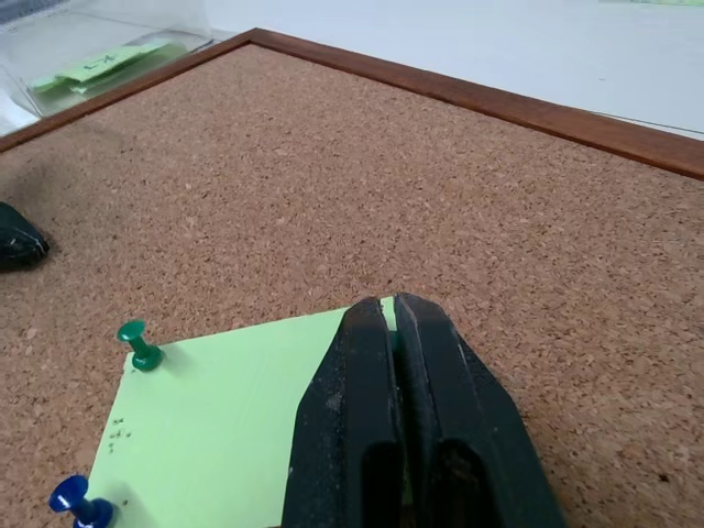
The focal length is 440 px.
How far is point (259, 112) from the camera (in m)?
0.214
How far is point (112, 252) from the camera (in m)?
0.155
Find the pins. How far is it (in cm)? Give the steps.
Position in the image: (136, 343)
Edge pixels: (125, 322), (155, 369)
Size in pixels = √((155 − 125)² + (369 − 322)²) = 56 px
True size ≈ 1.5 cm
Distance from the camera = focal length × true size / size in pixels = 440 × 1.5 / 56 = 11.8 cm
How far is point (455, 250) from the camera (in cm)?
12.9
